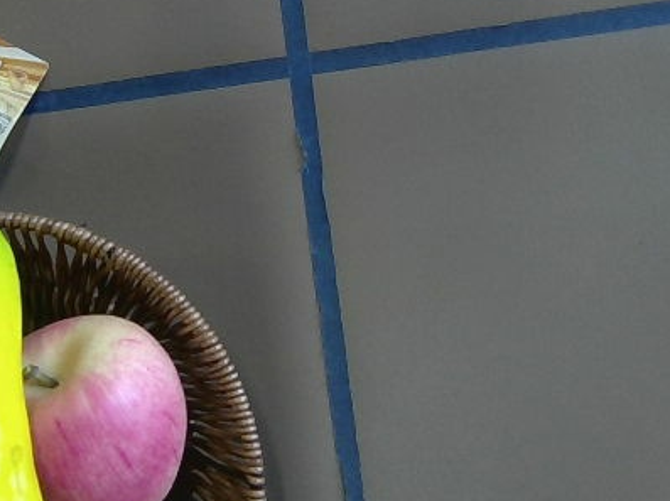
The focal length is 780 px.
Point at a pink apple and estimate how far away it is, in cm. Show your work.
Position in the image: (103, 425)
Edge pixels: (33, 436), (185, 415)
Apparent size = √((185 - 33)² + (436 - 415)²) = 153 px
Real size ≈ 5.8 cm
Distance from the camera = focal length · real size / apparent size = 780 · 5.8 / 153 = 29.6 cm
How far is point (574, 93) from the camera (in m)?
0.34
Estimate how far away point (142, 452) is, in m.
0.28
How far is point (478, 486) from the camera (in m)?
0.35
